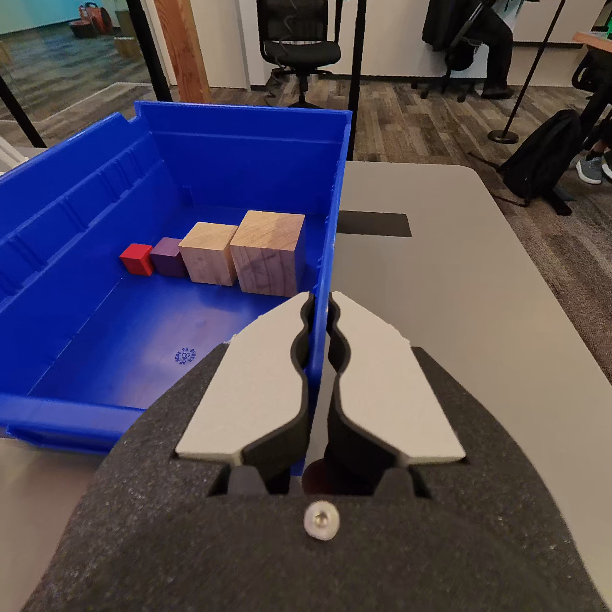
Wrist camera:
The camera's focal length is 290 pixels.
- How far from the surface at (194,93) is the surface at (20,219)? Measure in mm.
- 2675 mm
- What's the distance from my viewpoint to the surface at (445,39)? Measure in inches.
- 115.2 in
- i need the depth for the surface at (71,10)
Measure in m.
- 4.345 m
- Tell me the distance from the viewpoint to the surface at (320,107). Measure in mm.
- 3039 mm
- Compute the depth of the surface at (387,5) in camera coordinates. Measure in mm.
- 3183 mm
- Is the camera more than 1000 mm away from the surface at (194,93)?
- yes
